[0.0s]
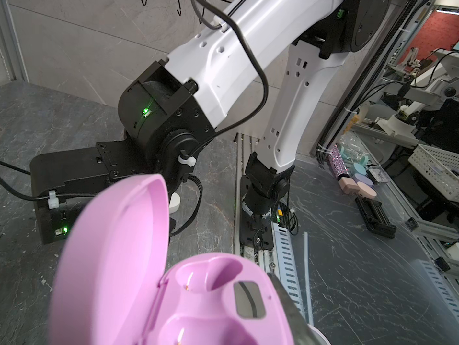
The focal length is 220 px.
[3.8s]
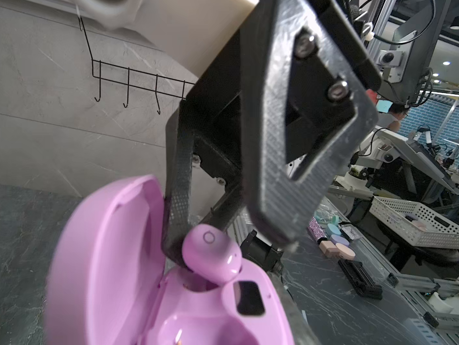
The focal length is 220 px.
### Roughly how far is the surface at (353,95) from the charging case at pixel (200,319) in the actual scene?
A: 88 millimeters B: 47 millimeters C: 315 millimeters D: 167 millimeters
A

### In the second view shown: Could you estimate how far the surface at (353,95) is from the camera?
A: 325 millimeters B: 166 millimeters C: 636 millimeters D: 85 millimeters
D

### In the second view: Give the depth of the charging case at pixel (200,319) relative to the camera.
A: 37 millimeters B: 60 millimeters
B

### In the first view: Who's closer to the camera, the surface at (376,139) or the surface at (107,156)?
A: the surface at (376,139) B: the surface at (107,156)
B

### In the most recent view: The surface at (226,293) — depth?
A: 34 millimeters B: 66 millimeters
B

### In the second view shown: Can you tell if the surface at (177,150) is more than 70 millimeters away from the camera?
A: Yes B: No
A

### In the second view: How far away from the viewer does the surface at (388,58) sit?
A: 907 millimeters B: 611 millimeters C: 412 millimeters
B

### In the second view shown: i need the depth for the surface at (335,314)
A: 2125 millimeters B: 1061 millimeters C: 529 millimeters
C

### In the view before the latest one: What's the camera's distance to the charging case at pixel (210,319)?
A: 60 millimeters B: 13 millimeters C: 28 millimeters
A

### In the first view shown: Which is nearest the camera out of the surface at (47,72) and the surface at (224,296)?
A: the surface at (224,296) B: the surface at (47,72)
A

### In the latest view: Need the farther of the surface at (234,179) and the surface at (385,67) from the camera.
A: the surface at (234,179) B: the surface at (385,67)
B

